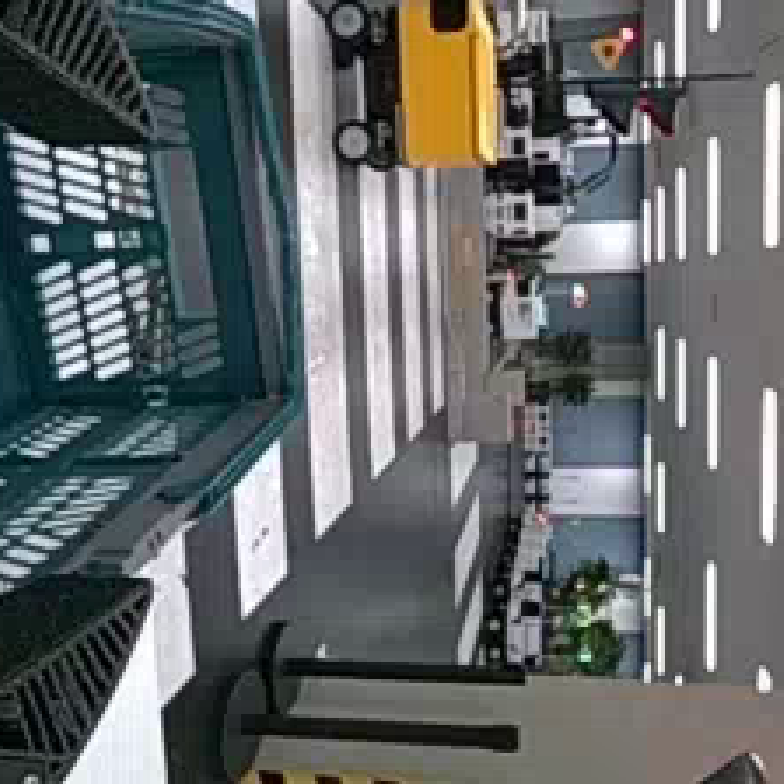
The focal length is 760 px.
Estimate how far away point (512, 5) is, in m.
8.898
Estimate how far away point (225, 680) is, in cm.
233.2
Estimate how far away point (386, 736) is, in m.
2.248
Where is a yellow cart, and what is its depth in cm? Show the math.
Location: (418, 40)
Edge pixels: (410, 2), (417, 167)
Size in the image = sqrt((417 - 410)^2 + (167 - 2)^2) = 165 px
Actual size: about 70.6 cm
Depth = focal length * actual size / size in the image = 760 * 70.6 / 165 = 325.2 cm
